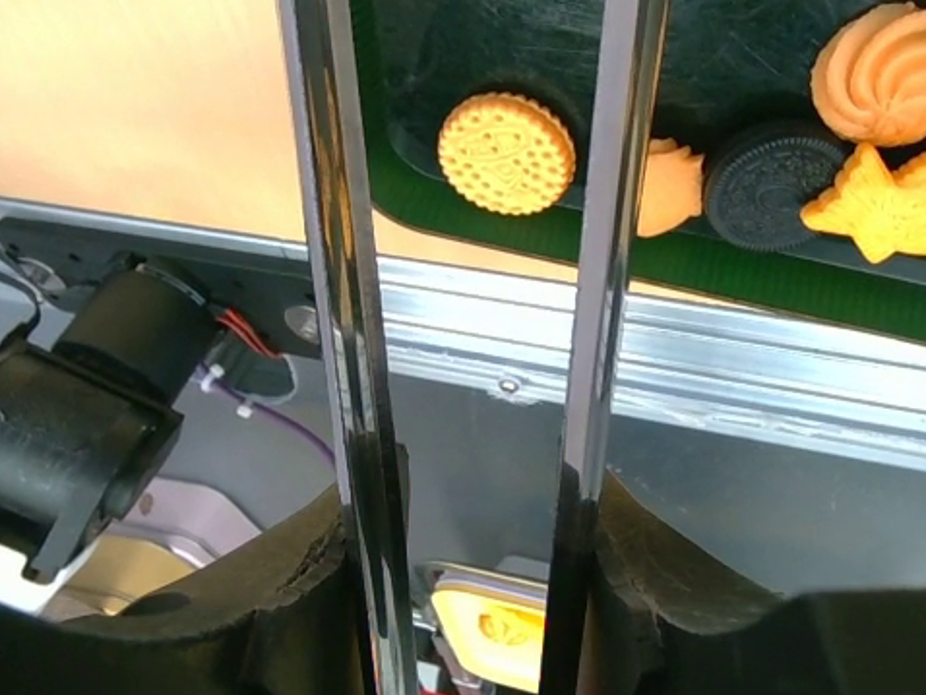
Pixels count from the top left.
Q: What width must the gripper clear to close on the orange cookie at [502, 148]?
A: 4.6 centimetres
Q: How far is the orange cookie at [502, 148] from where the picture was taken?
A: 25.9 centimetres
